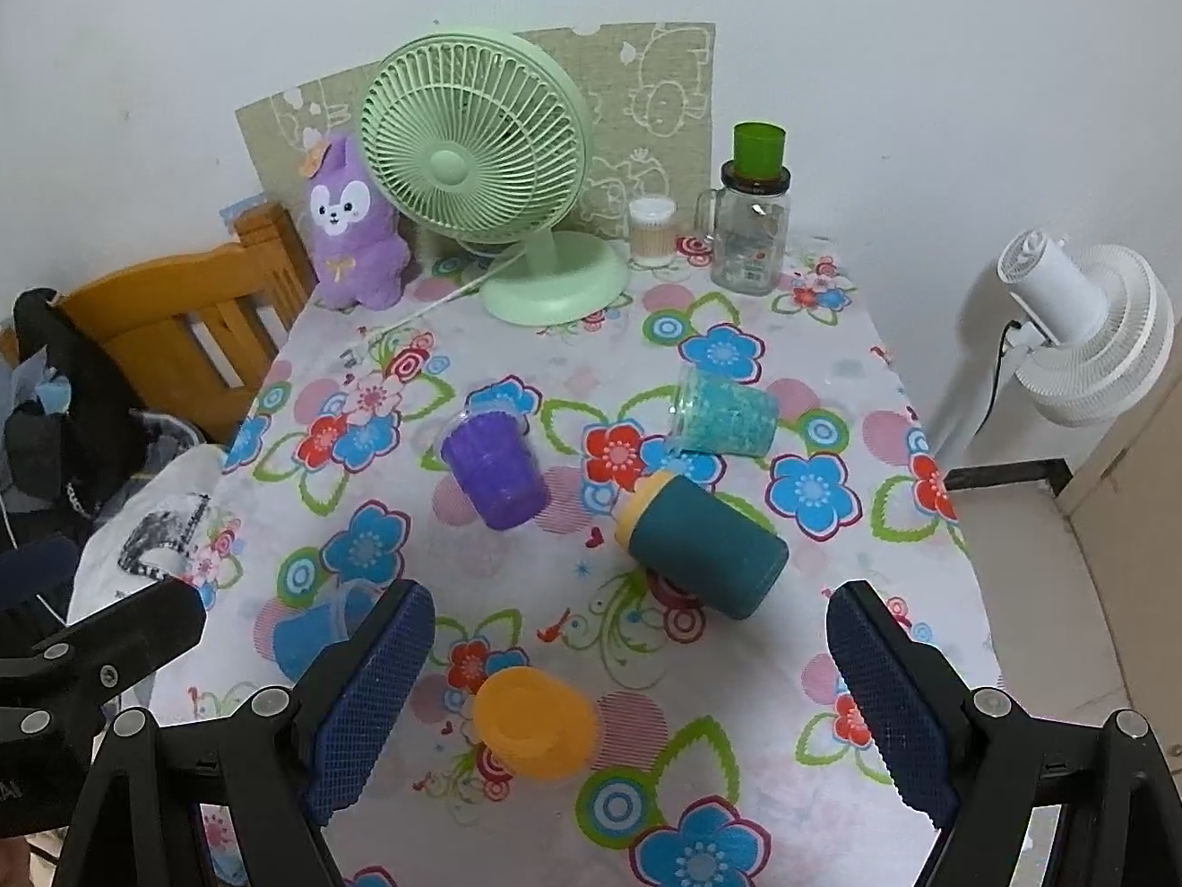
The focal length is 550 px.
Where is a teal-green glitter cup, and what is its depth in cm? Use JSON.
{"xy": [720, 417], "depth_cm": 41.9}
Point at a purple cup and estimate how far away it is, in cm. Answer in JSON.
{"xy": [487, 453], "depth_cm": 40.0}
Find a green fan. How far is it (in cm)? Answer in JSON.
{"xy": [477, 129], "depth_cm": 36.7}
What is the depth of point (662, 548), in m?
0.362
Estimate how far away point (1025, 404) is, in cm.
100.8
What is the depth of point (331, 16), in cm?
42.1
